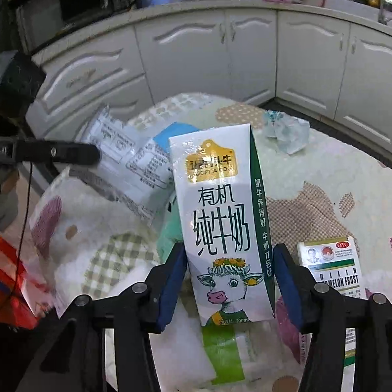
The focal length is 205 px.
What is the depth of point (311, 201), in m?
0.203
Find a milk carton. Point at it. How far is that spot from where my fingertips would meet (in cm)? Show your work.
Where the fingertips would meet: pixel (227, 253), depth ≈ 12.9 cm
Milk carton: pixel (221, 227), depth ≈ 10.5 cm
Forward = object depth − fingertip depth = 10.5 − 12.9 = -2.4 cm
Right of the fingertips ≈ -0.3 cm
Down from the fingertips ≈ -2.1 cm
Total distance = √(forward² + right² + down²) = √((-2.4)² + (-0.3)² + (-2.1)²) = 3.2 cm
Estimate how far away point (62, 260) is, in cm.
17.5
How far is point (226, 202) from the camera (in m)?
0.105
